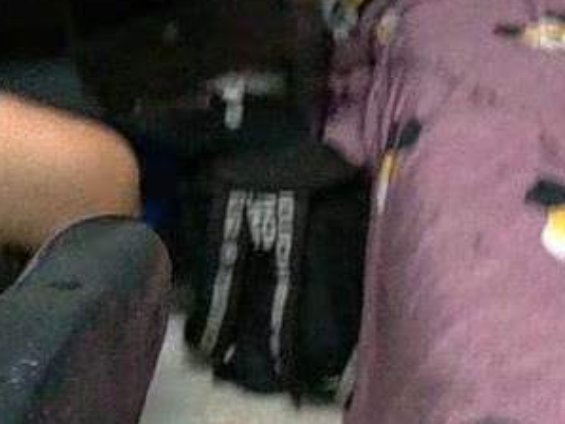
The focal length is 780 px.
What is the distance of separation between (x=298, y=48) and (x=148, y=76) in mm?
205

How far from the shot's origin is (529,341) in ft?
1.917

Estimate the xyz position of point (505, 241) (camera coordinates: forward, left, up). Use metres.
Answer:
(0.699, -0.206, -0.027)

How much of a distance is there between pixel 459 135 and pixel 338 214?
0.882 ft

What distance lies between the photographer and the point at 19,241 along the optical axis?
2.618ft

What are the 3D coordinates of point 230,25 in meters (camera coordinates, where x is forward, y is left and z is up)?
(1.016, 0.067, 0.242)

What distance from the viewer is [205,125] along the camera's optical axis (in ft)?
3.629

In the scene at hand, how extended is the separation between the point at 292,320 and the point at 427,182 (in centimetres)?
34.9

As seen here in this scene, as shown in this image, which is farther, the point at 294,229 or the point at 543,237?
the point at 294,229

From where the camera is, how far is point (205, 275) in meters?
1.087

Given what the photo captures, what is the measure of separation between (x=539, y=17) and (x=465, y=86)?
260 millimetres

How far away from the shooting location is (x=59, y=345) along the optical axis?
0.070 metres

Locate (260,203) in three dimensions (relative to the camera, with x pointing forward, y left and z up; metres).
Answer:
(1.053, 0.029, 0.012)

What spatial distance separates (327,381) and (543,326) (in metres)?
0.536

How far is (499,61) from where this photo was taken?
39.26 inches

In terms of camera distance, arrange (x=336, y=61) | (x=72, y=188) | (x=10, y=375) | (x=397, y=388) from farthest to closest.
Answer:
1. (x=336, y=61)
2. (x=72, y=188)
3. (x=397, y=388)
4. (x=10, y=375)

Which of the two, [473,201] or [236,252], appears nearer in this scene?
[473,201]

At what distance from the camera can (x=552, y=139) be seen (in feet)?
2.709

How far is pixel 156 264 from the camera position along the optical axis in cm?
10.0

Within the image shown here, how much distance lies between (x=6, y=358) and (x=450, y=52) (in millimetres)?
1030

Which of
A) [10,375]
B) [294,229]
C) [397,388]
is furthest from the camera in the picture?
[294,229]

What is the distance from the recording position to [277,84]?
1084 millimetres
